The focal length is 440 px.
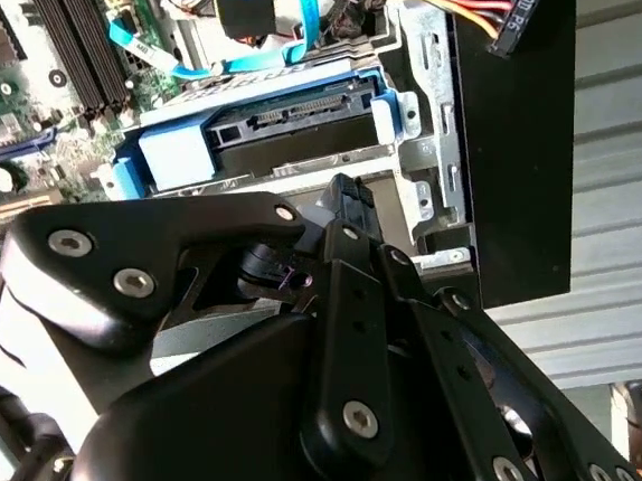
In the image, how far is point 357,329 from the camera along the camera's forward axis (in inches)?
3.38

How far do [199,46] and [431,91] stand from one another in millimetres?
205

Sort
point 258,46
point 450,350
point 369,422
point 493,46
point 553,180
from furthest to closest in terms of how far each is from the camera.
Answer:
1. point 258,46
2. point 553,180
3. point 493,46
4. point 450,350
5. point 369,422

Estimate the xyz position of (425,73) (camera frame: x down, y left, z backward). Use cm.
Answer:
(-5.5, -3.4, -14.5)

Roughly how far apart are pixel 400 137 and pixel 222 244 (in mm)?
93

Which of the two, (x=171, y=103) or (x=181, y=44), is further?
(x=181, y=44)

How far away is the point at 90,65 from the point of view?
28.8cm

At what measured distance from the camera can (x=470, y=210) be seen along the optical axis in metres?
0.165

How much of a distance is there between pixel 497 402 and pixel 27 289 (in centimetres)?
10.4

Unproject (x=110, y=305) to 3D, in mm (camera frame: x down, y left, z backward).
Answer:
(10, 33, -68)

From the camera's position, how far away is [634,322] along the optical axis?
401 millimetres

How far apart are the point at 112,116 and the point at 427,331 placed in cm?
28.8

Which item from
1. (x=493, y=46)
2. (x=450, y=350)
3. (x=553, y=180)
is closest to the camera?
(x=450, y=350)

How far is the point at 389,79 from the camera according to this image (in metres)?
0.163

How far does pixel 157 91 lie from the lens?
11.69 inches

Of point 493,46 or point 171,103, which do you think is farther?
point 171,103

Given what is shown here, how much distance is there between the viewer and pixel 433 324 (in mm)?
98

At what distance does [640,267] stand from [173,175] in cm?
38.5

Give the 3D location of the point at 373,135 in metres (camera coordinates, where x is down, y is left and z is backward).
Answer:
(-0.040, -0.020, -0.170)

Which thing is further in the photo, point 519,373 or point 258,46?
point 258,46

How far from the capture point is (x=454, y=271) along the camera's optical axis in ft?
0.583

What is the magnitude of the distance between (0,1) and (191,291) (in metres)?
0.300

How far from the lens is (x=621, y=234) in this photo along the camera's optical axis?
0.359 metres
